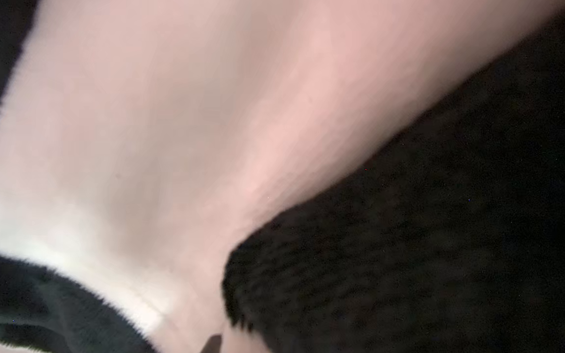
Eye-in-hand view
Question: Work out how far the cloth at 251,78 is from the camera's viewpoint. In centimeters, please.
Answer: Its depth is about 7.6 centimeters.

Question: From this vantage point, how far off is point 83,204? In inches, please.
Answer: Maybe 4.2 inches.

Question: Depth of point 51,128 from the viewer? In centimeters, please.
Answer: Its depth is about 9.4 centimeters.

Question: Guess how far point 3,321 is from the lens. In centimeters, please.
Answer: The depth is 13.4 centimeters.

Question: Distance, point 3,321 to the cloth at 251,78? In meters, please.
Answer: Straight line: 0.135 meters.

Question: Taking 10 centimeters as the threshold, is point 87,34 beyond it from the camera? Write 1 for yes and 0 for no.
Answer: 0

